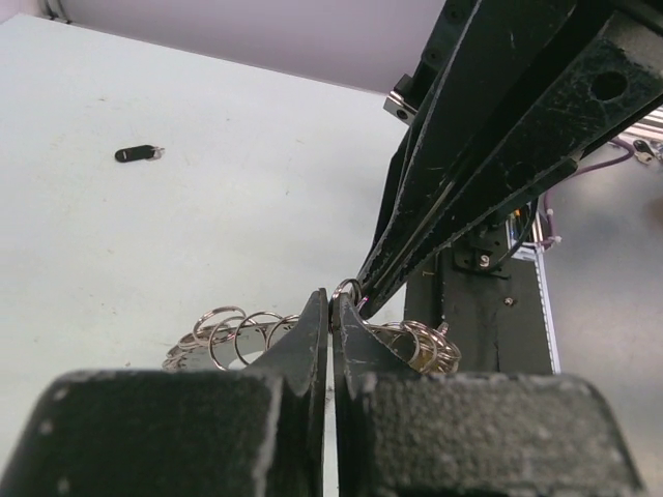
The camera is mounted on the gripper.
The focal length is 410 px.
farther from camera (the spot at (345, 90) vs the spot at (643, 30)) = the spot at (345, 90)
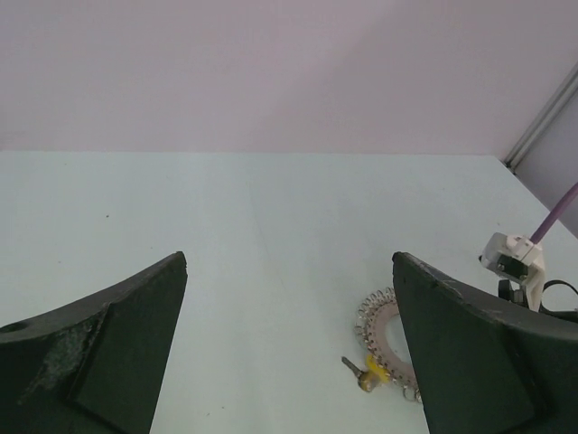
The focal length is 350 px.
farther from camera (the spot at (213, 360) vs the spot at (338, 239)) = the spot at (338, 239)
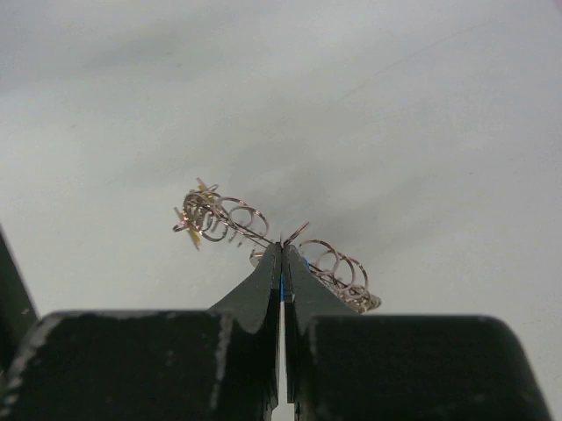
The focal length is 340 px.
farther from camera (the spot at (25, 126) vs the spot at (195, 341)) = the spot at (25, 126)
